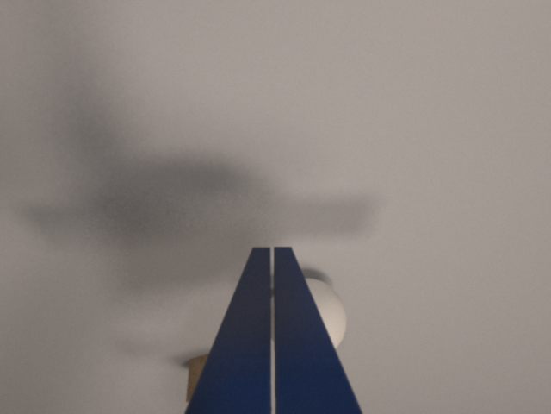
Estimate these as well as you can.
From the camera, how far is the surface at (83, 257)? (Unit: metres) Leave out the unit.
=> 0.190
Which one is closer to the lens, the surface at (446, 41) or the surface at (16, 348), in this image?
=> surface at (446, 41)
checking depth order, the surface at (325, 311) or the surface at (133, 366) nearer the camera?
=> surface at (325, 311)
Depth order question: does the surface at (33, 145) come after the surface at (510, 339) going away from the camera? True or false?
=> False.
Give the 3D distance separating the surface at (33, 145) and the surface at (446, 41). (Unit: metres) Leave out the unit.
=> 0.135
